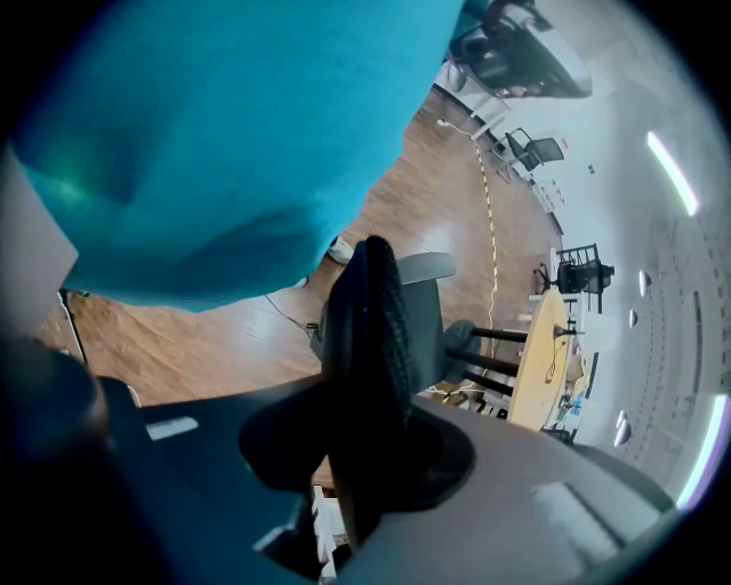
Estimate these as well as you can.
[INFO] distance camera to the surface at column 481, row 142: 156.2cm
